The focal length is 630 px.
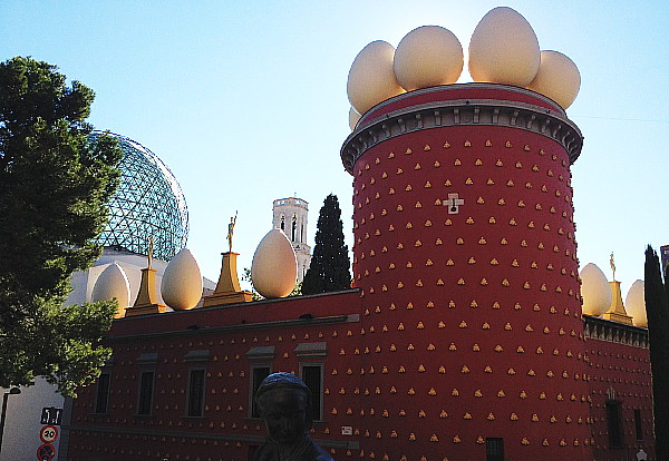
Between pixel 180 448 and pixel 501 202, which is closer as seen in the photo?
pixel 501 202

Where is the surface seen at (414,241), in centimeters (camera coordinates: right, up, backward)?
(247, -33, -1936)

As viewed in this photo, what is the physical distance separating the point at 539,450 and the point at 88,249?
571 inches

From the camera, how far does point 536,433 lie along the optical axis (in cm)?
1719

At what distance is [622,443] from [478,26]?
16009mm

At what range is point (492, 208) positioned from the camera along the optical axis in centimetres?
1892

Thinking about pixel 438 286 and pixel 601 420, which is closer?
pixel 438 286

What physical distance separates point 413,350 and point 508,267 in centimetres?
373

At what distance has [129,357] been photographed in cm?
2880

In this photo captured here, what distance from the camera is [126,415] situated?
27.8m

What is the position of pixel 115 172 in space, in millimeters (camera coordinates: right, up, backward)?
(-6904, 1845, -19719)

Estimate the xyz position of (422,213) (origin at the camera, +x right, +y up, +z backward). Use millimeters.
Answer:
(2719, 537, -19438)

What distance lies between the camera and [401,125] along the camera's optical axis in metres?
20.3

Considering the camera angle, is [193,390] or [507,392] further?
[193,390]

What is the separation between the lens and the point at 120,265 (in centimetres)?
3716

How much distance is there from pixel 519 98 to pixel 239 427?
49.8 feet

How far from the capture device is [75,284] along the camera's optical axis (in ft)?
114

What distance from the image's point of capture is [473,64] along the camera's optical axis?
20.4 metres

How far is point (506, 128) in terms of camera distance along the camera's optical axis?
1962cm

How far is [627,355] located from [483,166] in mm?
11646

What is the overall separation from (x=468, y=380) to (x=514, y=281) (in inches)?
126
